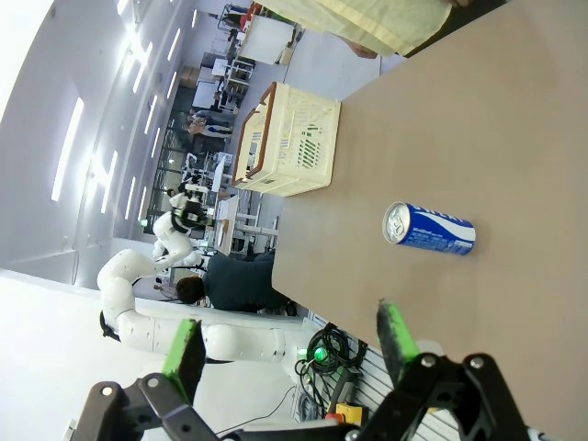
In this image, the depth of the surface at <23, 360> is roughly 4.0 feet.
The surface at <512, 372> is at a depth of 1.0 feet.
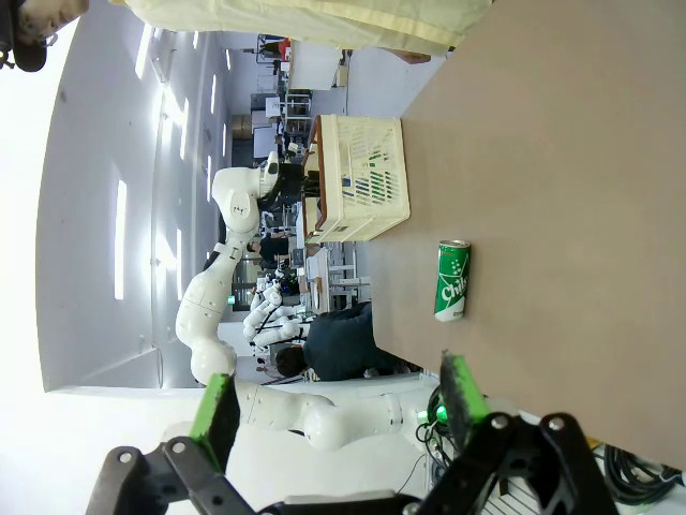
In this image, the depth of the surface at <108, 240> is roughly 9.0 feet.
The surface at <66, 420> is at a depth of 5.3 feet.
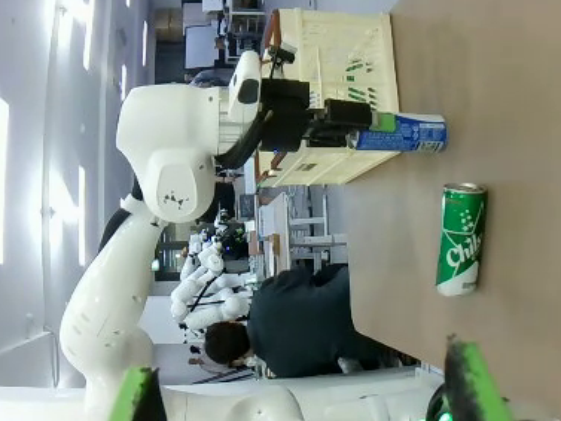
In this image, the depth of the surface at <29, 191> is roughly 11.4 feet.
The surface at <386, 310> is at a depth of 3.2 feet.
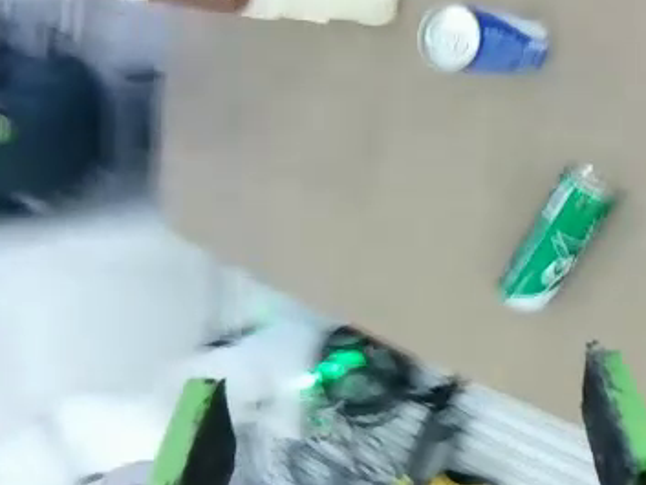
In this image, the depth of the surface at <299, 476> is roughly 3.7 feet.
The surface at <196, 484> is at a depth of 0.4 feet.
